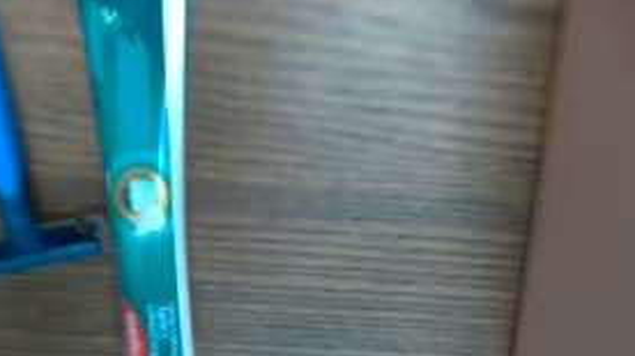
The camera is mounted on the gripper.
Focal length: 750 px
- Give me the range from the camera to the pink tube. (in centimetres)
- I can't answer that: there isn't a pink tube in the photo.
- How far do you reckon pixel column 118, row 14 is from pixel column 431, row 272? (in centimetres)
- About 12.3 centimetres, straight-line.
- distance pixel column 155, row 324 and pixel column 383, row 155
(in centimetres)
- My estimate is 8.7 centimetres.
